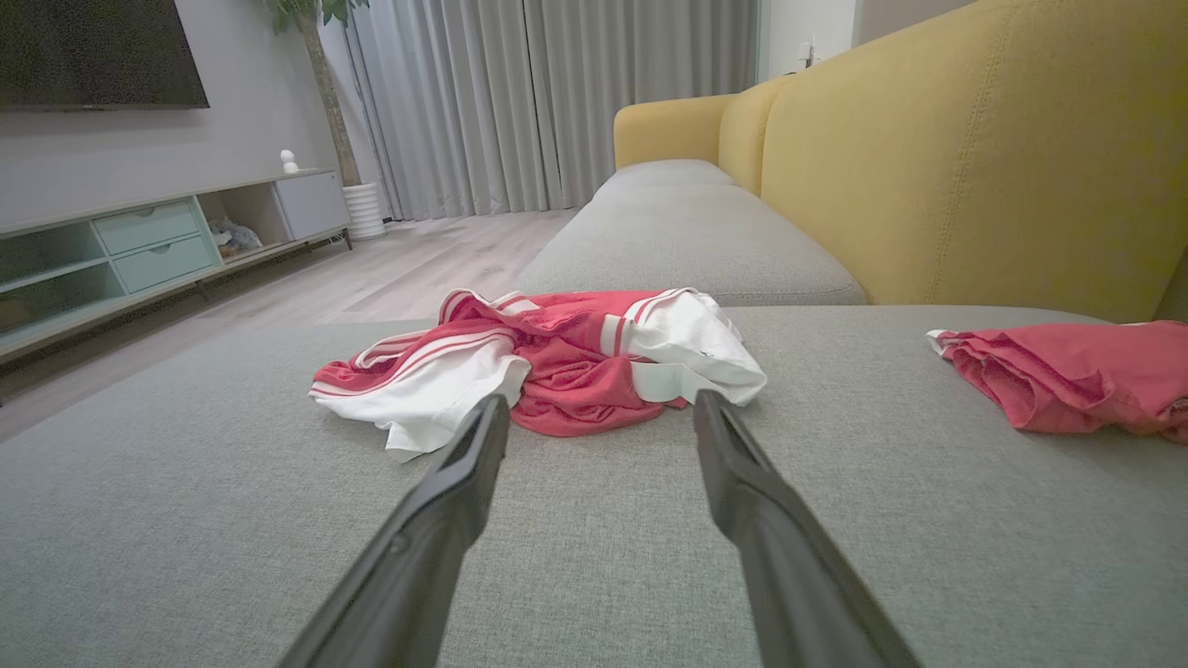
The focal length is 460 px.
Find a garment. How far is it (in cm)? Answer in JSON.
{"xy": [591, 355], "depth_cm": 29.1}
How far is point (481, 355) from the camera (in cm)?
31.2
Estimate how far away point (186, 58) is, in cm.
212.6
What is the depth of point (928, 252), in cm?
55.7
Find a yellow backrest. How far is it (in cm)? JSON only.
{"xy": [975, 145], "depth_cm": 48.5}
